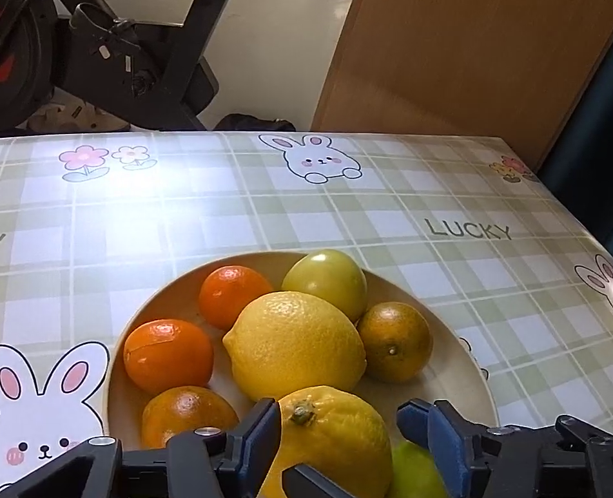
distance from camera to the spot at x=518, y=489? Around 7.0 centimeters.
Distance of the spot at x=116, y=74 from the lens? Somewhere near 92.0 centimeters.
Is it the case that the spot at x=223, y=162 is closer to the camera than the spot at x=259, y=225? no
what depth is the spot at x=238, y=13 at Roughly 111.7 centimeters.
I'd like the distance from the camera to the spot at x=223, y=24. The depth is 113.5 centimeters.
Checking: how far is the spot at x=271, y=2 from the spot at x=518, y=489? Roughly 123.1 centimeters.
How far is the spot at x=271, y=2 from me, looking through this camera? The camera is 110.0 centimeters from the spot at x=271, y=2.
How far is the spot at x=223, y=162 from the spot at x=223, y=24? Close to 92.6 centimeters.
